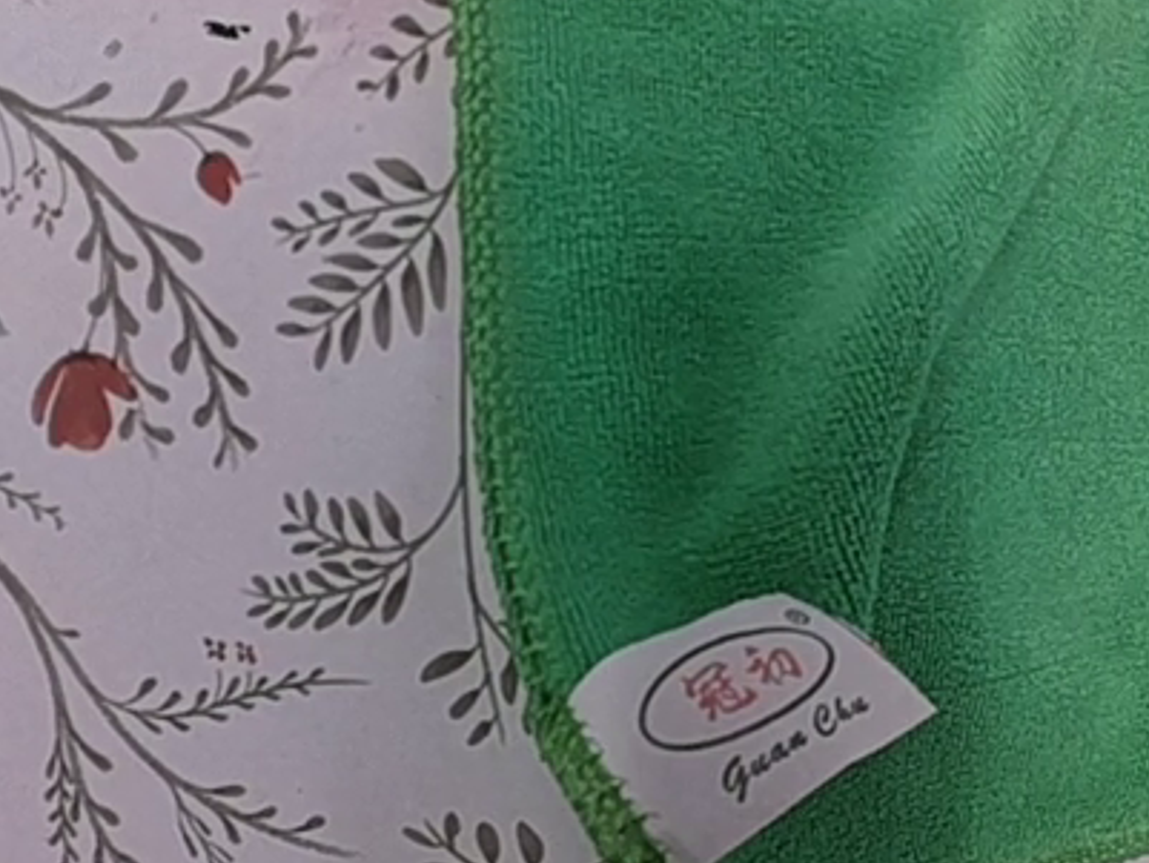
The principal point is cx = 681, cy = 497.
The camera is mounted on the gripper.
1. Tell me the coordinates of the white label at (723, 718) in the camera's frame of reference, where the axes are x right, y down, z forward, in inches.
(0.2, 1.1, 4.6)
